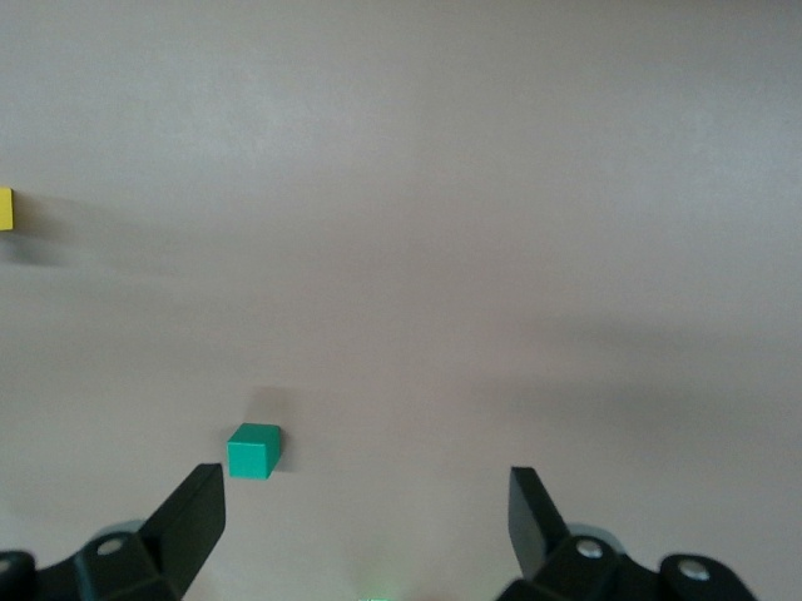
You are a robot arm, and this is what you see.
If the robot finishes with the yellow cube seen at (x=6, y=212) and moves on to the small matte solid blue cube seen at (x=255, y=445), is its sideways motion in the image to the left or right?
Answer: right
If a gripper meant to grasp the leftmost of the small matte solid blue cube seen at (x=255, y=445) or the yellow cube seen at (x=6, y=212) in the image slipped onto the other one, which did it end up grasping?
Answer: the small matte solid blue cube
